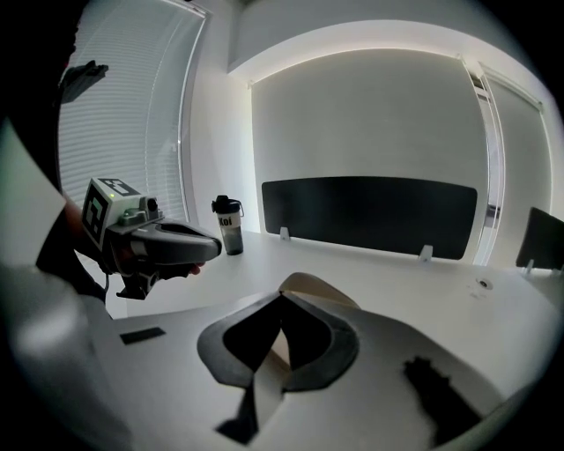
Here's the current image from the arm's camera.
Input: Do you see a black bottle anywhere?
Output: yes
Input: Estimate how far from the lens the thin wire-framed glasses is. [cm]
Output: I can't spot any thin wire-framed glasses.
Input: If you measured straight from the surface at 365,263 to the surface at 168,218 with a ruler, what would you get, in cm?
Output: It's about 76.7 centimeters.
